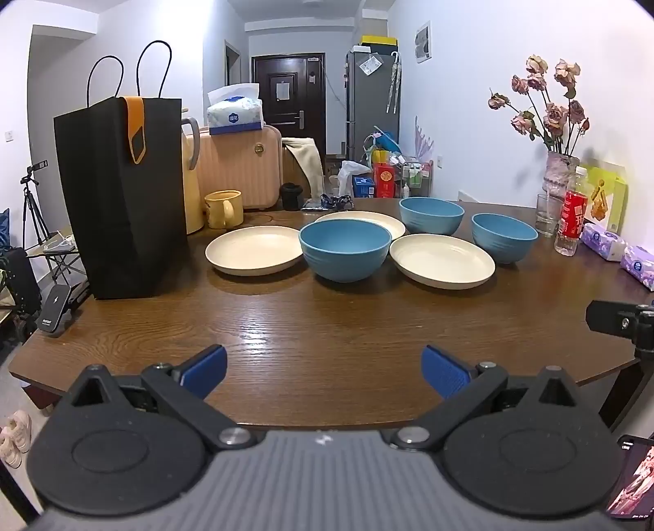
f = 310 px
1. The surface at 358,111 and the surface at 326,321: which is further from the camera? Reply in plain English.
The surface at 358,111 is deeper.
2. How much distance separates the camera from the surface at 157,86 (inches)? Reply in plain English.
Roughly 90.7 inches from the viewpoint.
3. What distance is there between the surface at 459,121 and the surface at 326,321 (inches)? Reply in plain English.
Somewhere around 73.9 inches.
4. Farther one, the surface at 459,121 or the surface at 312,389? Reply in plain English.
The surface at 459,121 is the farther one.
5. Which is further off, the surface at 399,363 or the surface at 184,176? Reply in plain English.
The surface at 184,176, by depth.
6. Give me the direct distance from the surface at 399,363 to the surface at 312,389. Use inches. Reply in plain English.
Estimated: 4.1 inches.
